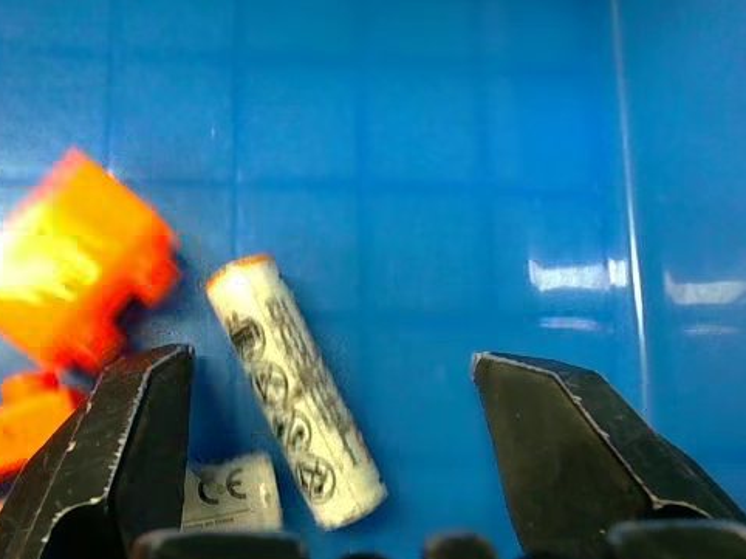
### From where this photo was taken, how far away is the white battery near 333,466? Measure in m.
~0.100 m

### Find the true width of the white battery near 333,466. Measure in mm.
~13 mm

